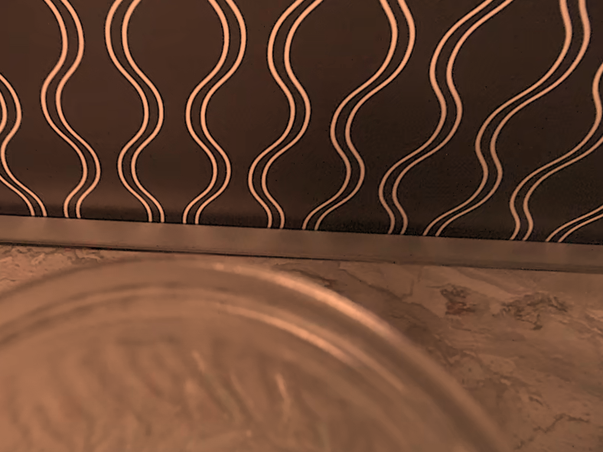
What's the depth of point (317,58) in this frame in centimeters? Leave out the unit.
28.4
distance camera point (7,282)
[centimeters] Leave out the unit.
26.7
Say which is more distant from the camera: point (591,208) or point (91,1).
point (591,208)
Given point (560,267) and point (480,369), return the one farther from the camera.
point (560,267)
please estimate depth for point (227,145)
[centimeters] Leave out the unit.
31.4
